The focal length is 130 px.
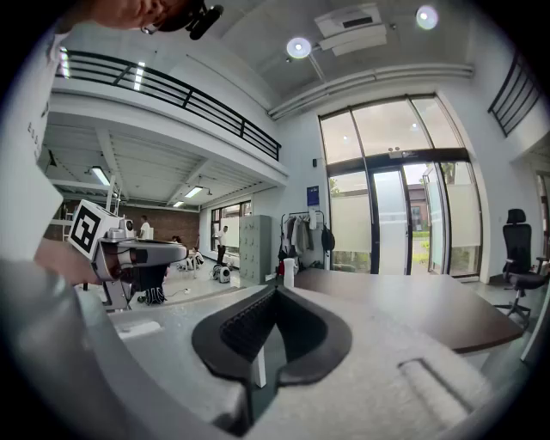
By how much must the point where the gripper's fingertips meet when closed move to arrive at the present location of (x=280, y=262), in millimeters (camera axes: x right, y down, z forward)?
(91, 830, 2710)

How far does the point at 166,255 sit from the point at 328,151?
3638mm

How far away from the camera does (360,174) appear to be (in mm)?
2483

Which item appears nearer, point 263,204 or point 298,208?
point 298,208

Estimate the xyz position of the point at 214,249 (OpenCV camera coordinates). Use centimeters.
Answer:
(-290.4, 124.9, 565.3)

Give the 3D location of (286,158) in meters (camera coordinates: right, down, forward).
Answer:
(0.267, -1.750, 3.311)

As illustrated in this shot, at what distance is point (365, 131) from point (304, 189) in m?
2.071

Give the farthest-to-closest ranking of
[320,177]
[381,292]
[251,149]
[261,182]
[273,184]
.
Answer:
[261,182] > [273,184] > [320,177] > [251,149] > [381,292]

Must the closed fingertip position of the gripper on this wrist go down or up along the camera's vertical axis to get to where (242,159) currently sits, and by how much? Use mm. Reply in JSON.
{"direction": "up", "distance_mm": 1204}

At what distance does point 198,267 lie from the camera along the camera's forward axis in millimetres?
4199

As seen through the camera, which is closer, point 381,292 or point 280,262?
point 381,292

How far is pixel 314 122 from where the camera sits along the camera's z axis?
2855mm

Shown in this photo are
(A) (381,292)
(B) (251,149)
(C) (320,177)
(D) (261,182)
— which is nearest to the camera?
(A) (381,292)

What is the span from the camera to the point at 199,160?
2285 millimetres

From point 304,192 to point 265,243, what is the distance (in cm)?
161.4

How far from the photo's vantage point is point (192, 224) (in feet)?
19.064

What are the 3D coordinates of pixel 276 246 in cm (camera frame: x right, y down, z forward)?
(-1.3, 61.3, 336.4)

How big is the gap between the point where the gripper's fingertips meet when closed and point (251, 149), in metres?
2.609

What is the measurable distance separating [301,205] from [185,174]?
3.015 meters

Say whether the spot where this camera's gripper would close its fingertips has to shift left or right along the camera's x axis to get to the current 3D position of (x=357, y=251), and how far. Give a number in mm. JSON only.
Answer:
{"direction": "right", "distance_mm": 1736}

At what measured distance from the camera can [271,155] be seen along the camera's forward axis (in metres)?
3.218

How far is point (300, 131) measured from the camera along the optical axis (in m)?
3.092

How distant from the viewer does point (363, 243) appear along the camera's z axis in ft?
7.910

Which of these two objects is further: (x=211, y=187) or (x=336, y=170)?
(x=211, y=187)

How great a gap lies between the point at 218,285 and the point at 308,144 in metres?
4.144

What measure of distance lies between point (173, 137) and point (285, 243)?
2.641 metres

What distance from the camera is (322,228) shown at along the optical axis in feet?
8.770
